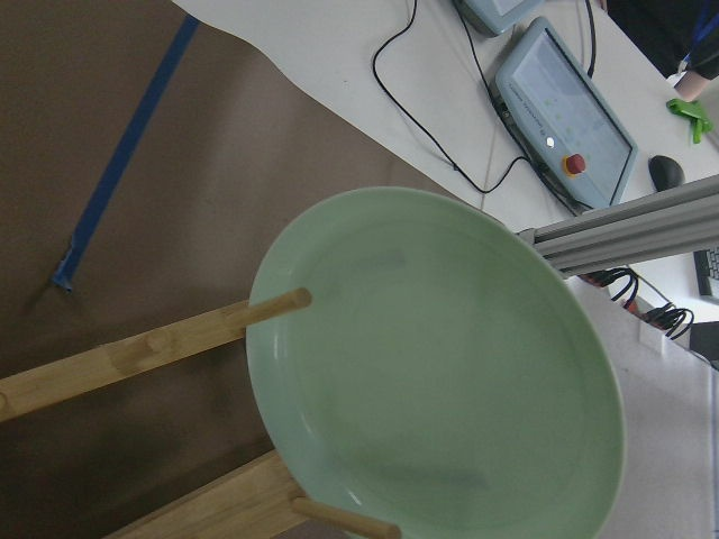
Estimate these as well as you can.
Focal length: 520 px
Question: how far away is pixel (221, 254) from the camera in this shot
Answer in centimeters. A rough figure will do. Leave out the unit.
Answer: 37

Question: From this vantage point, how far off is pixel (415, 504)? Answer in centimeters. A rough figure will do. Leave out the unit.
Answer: 28

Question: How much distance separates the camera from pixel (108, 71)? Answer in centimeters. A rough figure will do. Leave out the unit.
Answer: 35

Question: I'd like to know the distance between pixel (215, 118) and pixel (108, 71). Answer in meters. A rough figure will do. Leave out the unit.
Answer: 0.08

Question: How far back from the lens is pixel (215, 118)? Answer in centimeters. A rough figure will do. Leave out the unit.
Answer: 39

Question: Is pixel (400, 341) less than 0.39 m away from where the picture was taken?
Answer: yes

